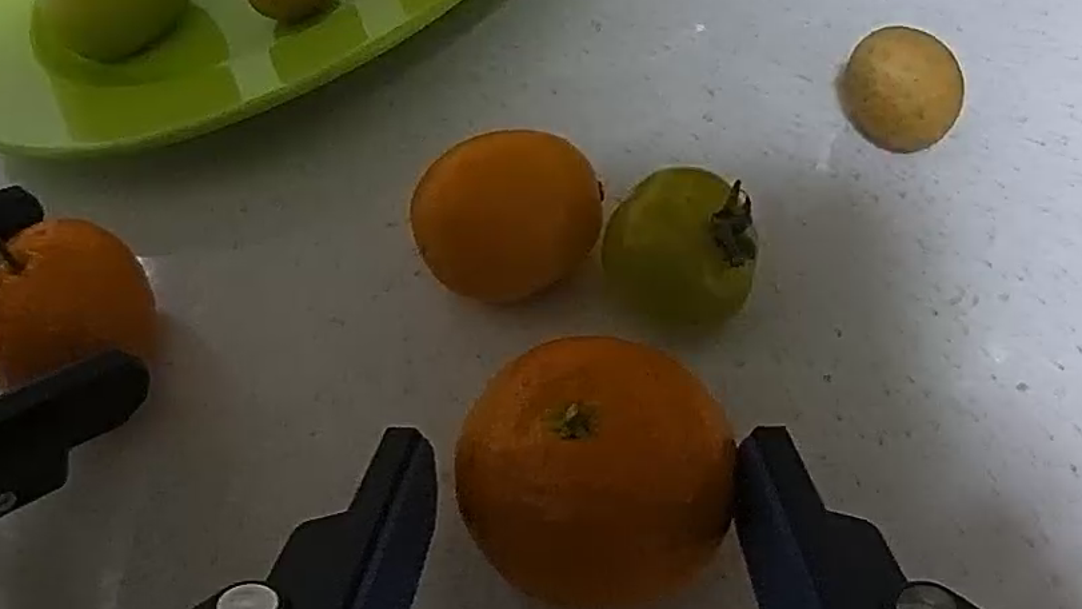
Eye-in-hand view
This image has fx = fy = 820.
(1) The green stemmed fruit at x=677, y=249 — how wide is it in reality? I need it in inches. Number only.
Solution: 1.1
(2) What distance is the yellowish fruit at x=899, y=86 from the camera at? I need it in inches. Number only.
Solution: 6.4
